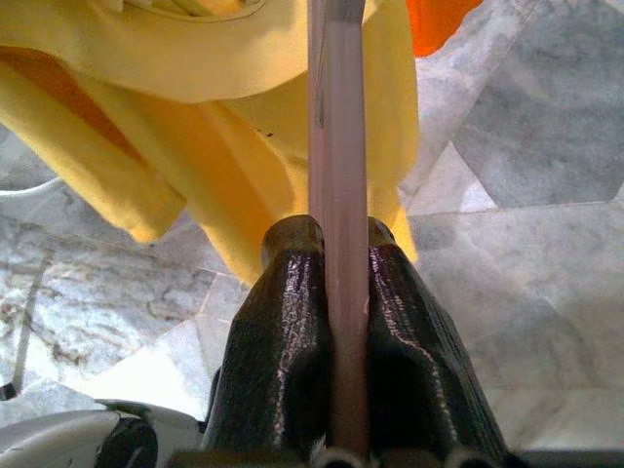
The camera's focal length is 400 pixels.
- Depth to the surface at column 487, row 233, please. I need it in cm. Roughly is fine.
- Maybe 75 centimetres.
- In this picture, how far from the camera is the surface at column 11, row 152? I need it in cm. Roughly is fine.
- Estimated at 111 centimetres.
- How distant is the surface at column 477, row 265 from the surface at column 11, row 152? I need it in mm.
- 1249 millimetres or so.
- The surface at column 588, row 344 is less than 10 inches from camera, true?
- No.
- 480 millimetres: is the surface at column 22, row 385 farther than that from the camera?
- Yes.
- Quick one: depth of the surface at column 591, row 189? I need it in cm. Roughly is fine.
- About 74 centimetres from the camera.
